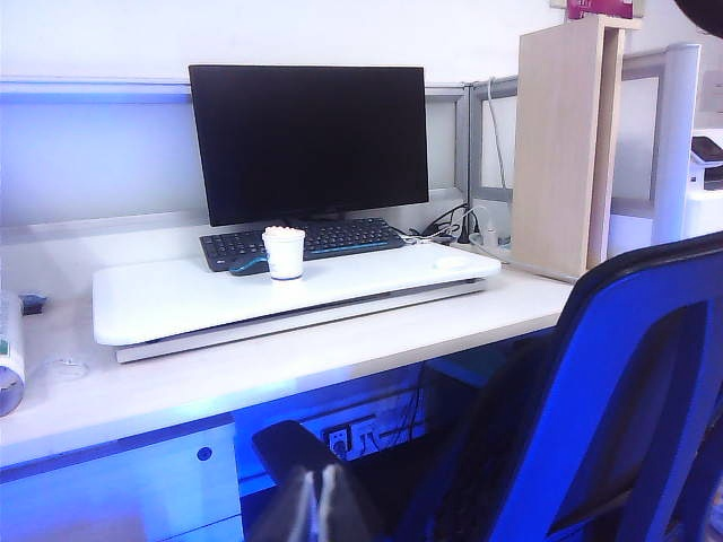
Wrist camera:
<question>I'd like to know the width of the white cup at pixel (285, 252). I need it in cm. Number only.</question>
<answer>7</answer>
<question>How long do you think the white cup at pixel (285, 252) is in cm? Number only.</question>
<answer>10</answer>
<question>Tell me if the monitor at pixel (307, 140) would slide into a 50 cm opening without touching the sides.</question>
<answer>Yes.</answer>
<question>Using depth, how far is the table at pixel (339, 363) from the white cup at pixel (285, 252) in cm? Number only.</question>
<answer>28</answer>
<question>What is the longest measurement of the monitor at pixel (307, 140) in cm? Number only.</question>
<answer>55</answer>
